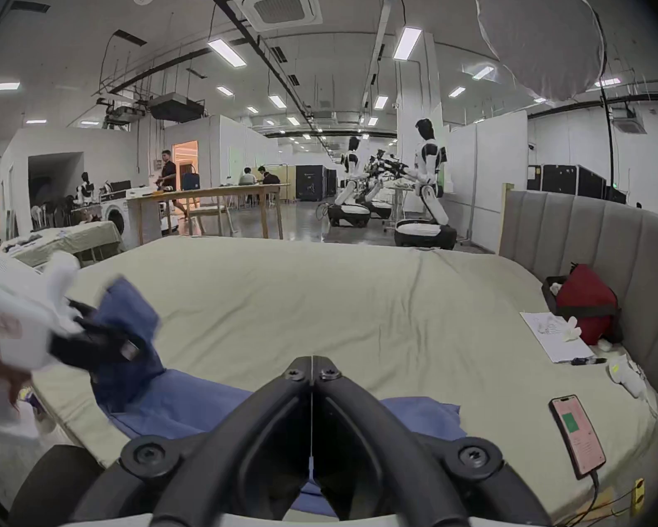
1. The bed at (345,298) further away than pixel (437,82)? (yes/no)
no
